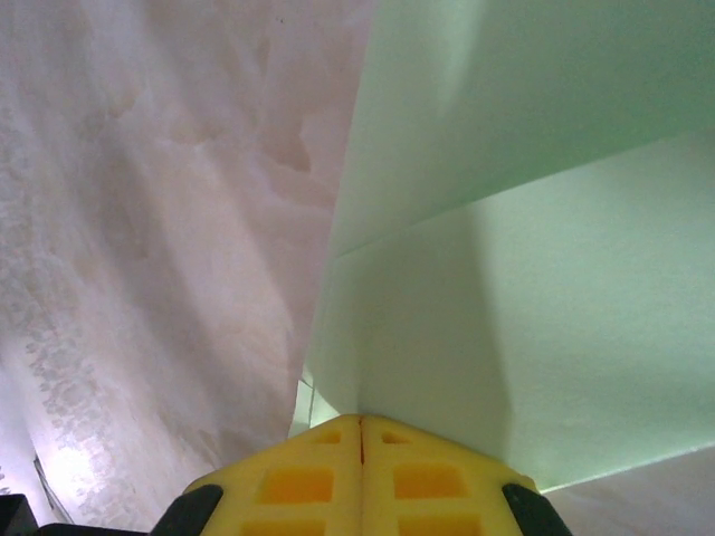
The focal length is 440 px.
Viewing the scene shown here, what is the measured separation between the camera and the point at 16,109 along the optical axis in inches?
7.59

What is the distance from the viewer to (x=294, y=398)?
0.359ft

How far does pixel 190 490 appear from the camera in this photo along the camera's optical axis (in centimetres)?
6.3

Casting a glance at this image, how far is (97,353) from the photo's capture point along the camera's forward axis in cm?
22.1

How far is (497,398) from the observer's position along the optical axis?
69mm

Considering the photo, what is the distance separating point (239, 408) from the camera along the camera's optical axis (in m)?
0.131

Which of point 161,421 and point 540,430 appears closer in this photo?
point 540,430

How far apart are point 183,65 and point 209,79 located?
1.1cm

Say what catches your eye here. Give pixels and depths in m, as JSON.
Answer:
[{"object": "paper", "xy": [536, 279], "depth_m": 0.059}]

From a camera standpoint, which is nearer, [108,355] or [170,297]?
[170,297]

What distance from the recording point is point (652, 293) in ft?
0.165

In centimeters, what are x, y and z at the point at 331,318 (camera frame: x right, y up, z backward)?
(-0.5, -0.9, -9.0)

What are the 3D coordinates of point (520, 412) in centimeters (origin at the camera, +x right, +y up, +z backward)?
(2.5, -2.1, -6.7)

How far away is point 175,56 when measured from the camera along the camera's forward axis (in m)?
0.100

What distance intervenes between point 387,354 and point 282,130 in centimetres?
4.7

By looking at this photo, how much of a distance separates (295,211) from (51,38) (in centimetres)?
12.3

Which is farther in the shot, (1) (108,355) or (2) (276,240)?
(1) (108,355)

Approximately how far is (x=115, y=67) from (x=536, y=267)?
0.407 feet
